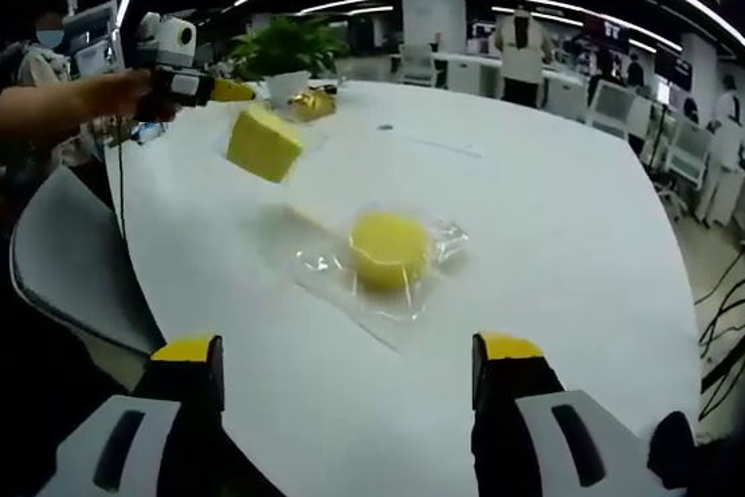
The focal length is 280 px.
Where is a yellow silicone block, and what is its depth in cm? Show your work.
Position in the image: (265, 148)
Edge pixels: (247, 170), (280, 119)
Size in pixels = √((280 − 247)² + (170 − 119)²) = 61 px
Real size ≈ 6.9 cm
Depth = focal length × real size / size in pixels = 280 × 6.9 / 61 = 31.7 cm
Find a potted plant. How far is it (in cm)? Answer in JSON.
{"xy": [294, 50], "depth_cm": 77.9}
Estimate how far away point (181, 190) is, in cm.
50.0
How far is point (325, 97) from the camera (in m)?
0.78
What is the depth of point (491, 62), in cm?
253.3
